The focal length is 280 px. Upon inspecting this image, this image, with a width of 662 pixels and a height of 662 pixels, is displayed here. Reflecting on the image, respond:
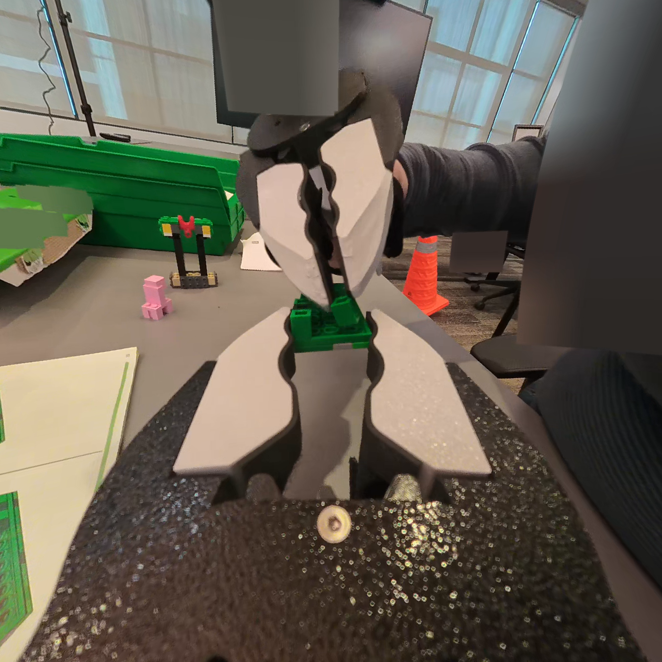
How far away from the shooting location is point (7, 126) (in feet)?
9.013

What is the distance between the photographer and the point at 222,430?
0.231ft

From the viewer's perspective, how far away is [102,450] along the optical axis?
6.45 inches

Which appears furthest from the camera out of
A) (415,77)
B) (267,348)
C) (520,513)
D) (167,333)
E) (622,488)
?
(415,77)

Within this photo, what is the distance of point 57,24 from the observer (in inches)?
100.60

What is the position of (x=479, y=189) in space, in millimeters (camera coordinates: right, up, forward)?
(134, 128, 251)

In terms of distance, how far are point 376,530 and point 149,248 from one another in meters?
0.511

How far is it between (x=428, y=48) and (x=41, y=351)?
5108 mm

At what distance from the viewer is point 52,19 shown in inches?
99.73

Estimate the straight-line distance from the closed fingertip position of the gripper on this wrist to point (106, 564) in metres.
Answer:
0.115

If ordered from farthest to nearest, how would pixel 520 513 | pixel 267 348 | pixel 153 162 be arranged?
pixel 153 162 → pixel 267 348 → pixel 520 513

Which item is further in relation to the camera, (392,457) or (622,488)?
(622,488)

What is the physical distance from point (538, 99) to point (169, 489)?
20.966 feet

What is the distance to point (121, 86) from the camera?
2.880 metres

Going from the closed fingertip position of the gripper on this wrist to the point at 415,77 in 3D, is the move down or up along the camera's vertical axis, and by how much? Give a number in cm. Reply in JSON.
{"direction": "up", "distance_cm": 221.1}

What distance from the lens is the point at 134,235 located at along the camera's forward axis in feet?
1.377

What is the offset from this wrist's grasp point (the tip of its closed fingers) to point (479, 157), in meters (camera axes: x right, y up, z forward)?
(0.131, 0.145, 0.102)

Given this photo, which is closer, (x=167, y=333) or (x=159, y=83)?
(x=167, y=333)

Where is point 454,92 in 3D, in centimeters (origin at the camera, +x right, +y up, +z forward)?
(172.7, 334.6, 389.2)

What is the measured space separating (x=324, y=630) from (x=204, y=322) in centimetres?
28.9

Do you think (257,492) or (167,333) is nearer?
(257,492)

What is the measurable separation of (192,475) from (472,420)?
0.070 m

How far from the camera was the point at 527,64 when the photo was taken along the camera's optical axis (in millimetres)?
3958

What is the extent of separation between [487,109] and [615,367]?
5.590m

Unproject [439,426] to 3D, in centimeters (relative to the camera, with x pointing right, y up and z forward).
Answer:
(2.8, -2.5, 7.2)

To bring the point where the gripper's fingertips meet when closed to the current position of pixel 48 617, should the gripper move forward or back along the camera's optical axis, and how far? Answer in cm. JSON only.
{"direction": "back", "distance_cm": 10.2}

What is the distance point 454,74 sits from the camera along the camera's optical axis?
377.7cm
